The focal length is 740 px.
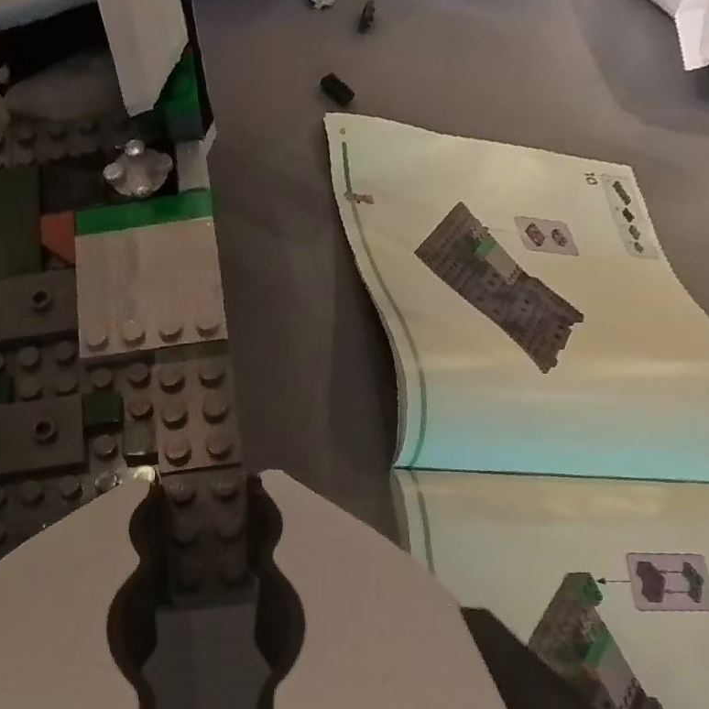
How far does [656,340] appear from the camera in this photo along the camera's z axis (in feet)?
1.200

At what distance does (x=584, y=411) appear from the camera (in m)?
0.319

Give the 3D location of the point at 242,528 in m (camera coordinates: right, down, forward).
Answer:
(-0.021, 0.033, 0.134)

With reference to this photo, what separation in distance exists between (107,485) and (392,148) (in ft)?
0.953

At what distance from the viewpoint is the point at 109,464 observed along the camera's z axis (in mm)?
144

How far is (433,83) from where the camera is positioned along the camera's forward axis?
0.444 meters

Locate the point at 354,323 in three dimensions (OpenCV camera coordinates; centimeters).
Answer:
(-0.4, -0.8, 32.8)

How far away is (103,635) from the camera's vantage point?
80mm

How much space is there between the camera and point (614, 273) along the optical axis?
1.330 ft

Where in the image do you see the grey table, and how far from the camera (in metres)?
(298, 321), 0.316 metres

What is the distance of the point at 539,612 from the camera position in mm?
276

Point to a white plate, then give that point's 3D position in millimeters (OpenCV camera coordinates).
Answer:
(150, 283), at (-46, -14, 165)

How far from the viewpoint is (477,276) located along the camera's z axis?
362 millimetres

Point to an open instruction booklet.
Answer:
[564, 340]
